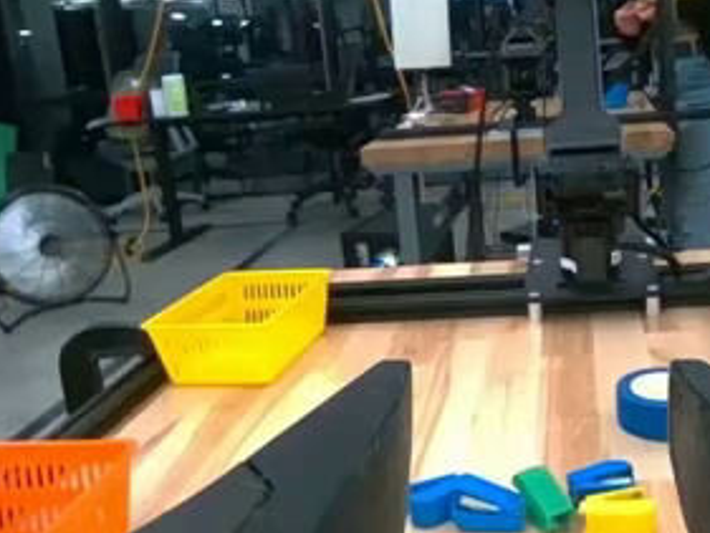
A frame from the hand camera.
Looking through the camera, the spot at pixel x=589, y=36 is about 0.73 m away.
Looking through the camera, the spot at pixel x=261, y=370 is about 0.68 m away.
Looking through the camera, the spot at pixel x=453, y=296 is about 0.79 m away.
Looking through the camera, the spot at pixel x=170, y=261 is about 4.32 m away.
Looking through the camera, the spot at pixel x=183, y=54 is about 4.89 m away.
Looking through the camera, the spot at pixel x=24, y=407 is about 2.95 m away.
